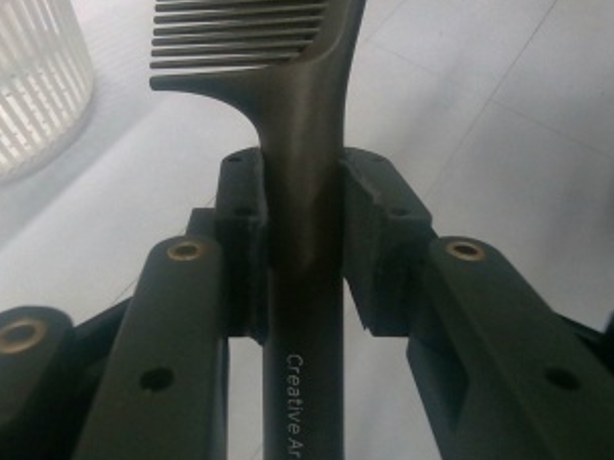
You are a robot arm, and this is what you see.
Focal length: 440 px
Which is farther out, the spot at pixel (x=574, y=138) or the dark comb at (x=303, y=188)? the spot at pixel (x=574, y=138)
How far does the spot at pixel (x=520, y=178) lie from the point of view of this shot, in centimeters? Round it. around 26 centimeters
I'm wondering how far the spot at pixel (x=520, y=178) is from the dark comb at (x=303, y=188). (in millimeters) around 205 millimeters
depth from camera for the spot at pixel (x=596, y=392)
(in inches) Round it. around 2 inches
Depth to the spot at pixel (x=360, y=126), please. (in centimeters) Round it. around 27 centimeters
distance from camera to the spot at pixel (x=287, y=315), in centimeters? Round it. around 10 centimeters
